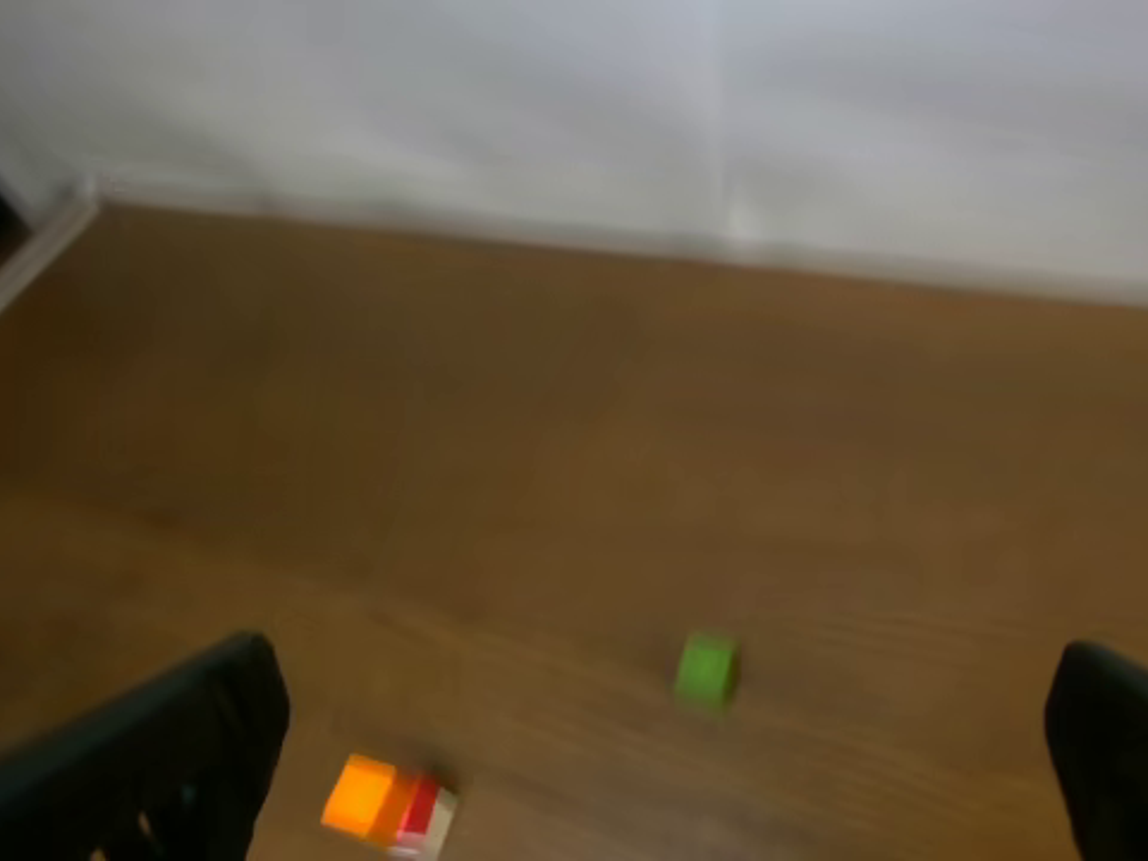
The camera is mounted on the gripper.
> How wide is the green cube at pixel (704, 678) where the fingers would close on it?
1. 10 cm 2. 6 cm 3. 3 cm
3
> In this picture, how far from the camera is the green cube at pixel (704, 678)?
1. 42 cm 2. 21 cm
1
